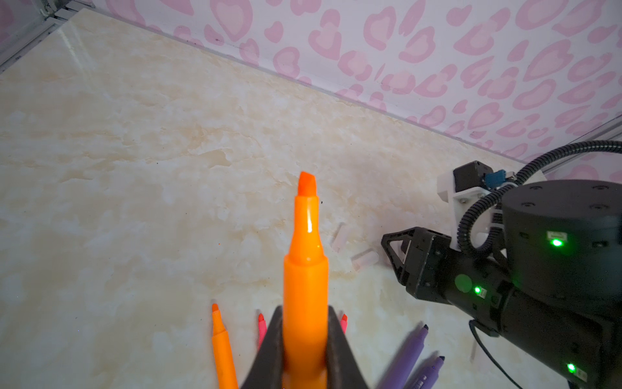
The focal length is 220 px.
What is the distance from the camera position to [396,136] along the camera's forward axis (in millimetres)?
473

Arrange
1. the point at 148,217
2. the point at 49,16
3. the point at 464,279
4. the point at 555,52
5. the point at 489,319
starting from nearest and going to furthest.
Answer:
1. the point at 489,319
2. the point at 464,279
3. the point at 148,217
4. the point at 49,16
5. the point at 555,52

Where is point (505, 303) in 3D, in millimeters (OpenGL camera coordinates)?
(160, -80, -170)

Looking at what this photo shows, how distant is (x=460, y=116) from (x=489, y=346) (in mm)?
467

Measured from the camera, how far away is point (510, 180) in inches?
8.38

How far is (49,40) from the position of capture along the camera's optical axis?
1.017 feet

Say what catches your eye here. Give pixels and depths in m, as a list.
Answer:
- orange pen (305, 269): 0.066 m

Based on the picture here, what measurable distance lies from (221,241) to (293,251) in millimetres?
212

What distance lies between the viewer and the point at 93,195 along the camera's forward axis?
0.236 m

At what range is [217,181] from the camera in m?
0.290

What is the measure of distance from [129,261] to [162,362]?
95 mm

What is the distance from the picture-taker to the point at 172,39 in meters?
0.393

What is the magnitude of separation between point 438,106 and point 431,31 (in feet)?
0.563

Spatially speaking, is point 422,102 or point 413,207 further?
point 422,102

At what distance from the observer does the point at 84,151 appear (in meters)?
0.255

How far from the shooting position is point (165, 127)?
11.98 inches

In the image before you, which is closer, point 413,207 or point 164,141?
point 164,141

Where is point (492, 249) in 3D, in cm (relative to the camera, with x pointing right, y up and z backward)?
(17.5, -4.7, -20.0)
